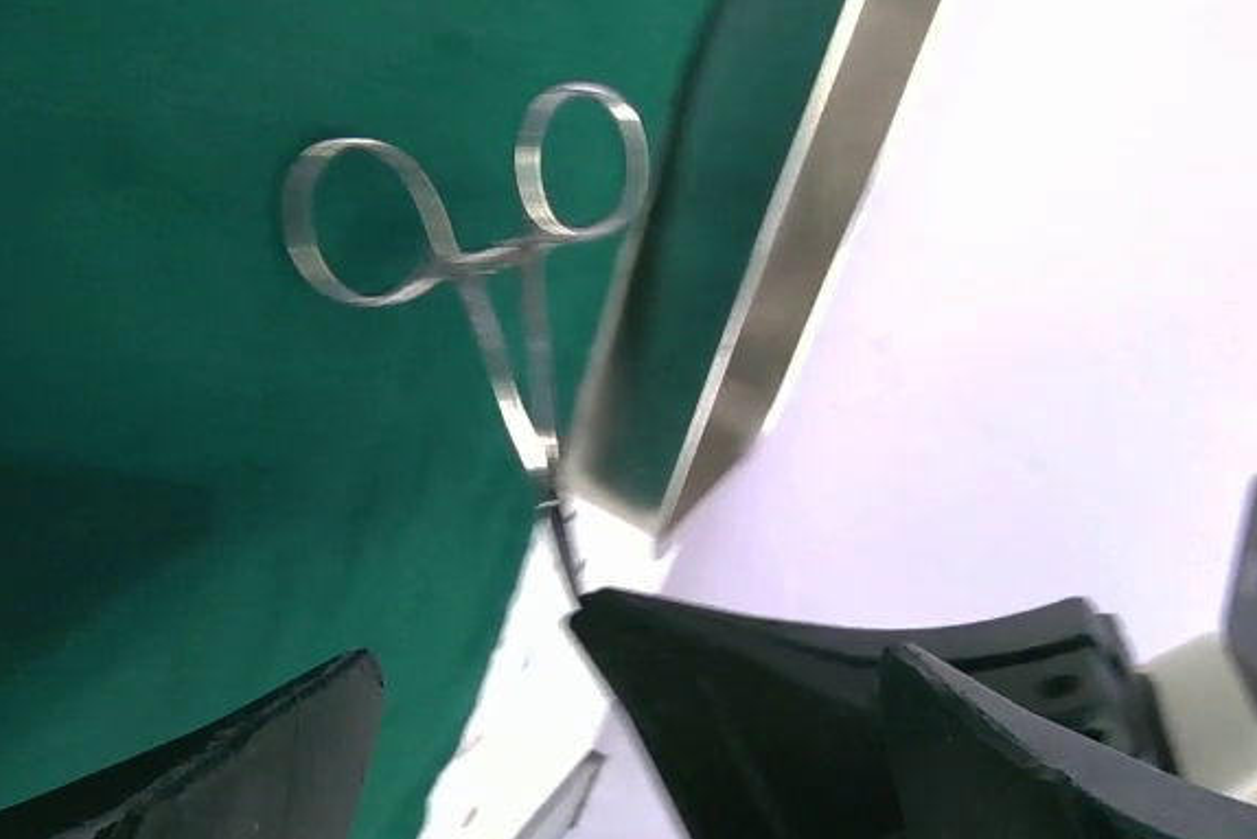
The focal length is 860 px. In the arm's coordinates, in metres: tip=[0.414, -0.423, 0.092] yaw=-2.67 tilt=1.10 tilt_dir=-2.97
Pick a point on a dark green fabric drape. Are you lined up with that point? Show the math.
Dark green fabric drape: pixel (235, 478)
Going straight down, the gripper lands at: (284, 472)
Gap right in the picture ≈ -0.008 m
Gap up in the picture ≈ 0.009 m
Picture right, in the arm's axes = (cos(yaw), sin(yaw)) = (cos(-2.67), sin(-2.67)) = (-0.891, -0.454)
Picture up, in the arm's axes = (-sin(yaw), cos(yaw)) = (0.454, -0.891)
Move = gap right * picture right + gap up * picture up = -0.008 * (-0.891, -0.454) + 0.009 * (0.454, -0.891) = (0.011, -0.004) m
Goal = tip + move = (0.414, -0.423) + (0.011, -0.004) = (0.425, -0.427) m
Distance to move = sqrt(0.011^2 + (-0.004)^2) = 0.012 m
Lined up (within 0.02 m)? 0.012 < 0.02, so yes
